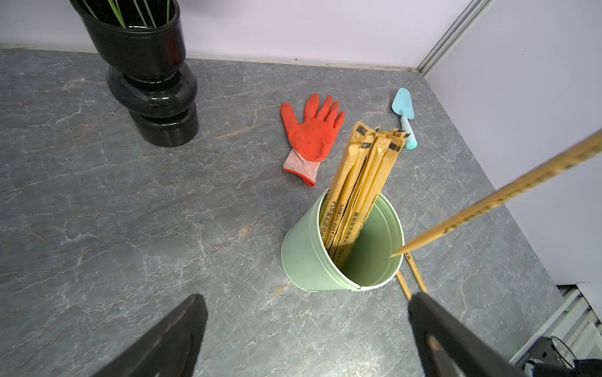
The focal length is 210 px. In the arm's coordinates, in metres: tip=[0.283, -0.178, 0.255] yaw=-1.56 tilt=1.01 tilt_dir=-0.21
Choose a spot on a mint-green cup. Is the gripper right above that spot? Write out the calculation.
Mint-green cup: at (312, 271)
Going straight down, the gripper lands at: (248, 309)
Error right in the picture ≈ 0.054 m
Error up in the picture ≈ 0.033 m
Picture right, in the arm's axes = (cos(yaw), sin(yaw)) = (cos(-1.56), sin(-1.56)) = (0.011, -1.000)
Picture up, in the arm's axes = (-sin(yaw), cos(yaw)) = (1.000, 0.011)
Move = error right × picture right + error up × picture up = 0.054 × (0.011, -1.000) + 0.033 × (1.000, 0.011) = (0.034, -0.054) m
Goal = tip + move = (0.283, -0.178) + (0.034, -0.054) = (0.317, -0.232) m
Distance to move = √(0.034² + (-0.054)²) = 0.064 m
Lined up (within 0.02 m)? 0.064 ≥ 0.02, so no
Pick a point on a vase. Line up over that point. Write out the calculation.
Vase: at (151, 80)
Going straight down, the gripper lands at: (248, 309)
Error right in the picture ≈ -0.154 m
Error up in the picture ≈ 0.227 m
Picture right, in the arm's axes = (cos(yaw), sin(yaw)) = (cos(-1.56), sin(-1.56)) = (0.011, -1.000)
Picture up, in the arm's axes = (-sin(yaw), cos(yaw)) = (1.000, 0.011)
Move = error right × picture right + error up × picture up = -0.154 × (0.011, -1.000) + 0.227 × (1.000, 0.011) = (0.225, 0.156) m
Goal = tip + move = (0.283, -0.178) + (0.225, 0.156) = (0.508, -0.022) m
Distance to move = √(0.225² + 0.156²) = 0.274 m
Lined up before the move (within 0.02 m)? 0.274 ≥ 0.02, so no
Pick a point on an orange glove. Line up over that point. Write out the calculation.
Orange glove: at (312, 136)
Going straight down, the gripper lands at: (248, 309)
Error right in the picture ≈ 0.095 m
Error up in the picture ≈ 0.295 m
Picture right, in the arm's axes = (cos(yaw), sin(yaw)) = (cos(-1.56), sin(-1.56)) = (0.011, -1.000)
Picture up, in the arm's axes = (-sin(yaw), cos(yaw)) = (1.000, 0.011)
Move = error right × picture right + error up × picture up = 0.095 × (0.011, -1.000) + 0.295 × (1.000, 0.011) = (0.296, -0.092) m
Goal = tip + move = (0.283, -0.178) + (0.296, -0.092) = (0.579, -0.270) m
Distance to move = √(0.296² + (-0.092)²) = 0.310 m
Lined up before the move (within 0.02 m)? 0.310 ≥ 0.02, so no
